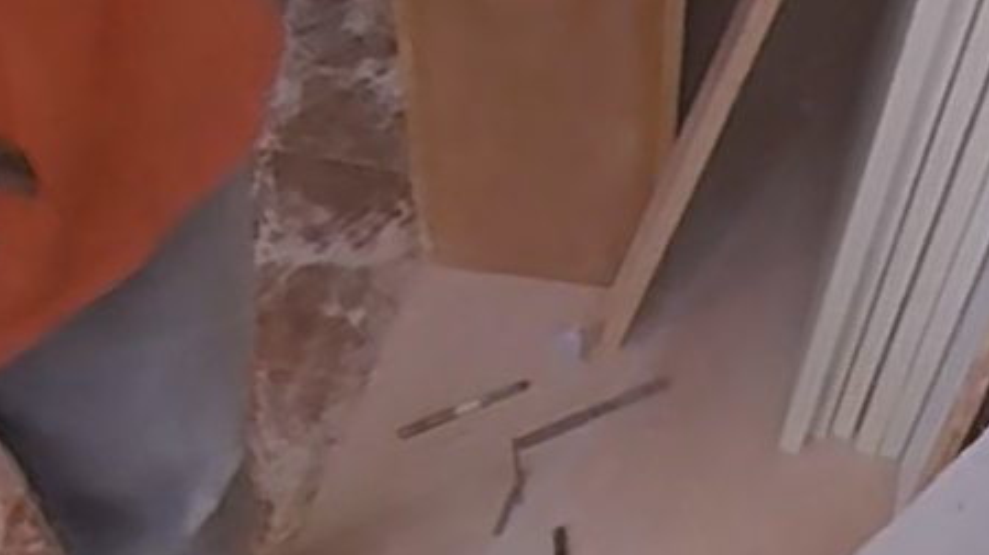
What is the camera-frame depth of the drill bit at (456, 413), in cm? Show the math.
Opposite edges: (396, 436), (531, 382)
True size parallel to the image plane ≈ 13.1 cm
Apparent size = sqrt((531 - 396)^2 + (436 - 382)^2) = 145 px
Focal length ≈ 1420 px
Distance from the camera = focal length * true size / apparent size = 1420 * 13.1 / 145 = 128.3 cm
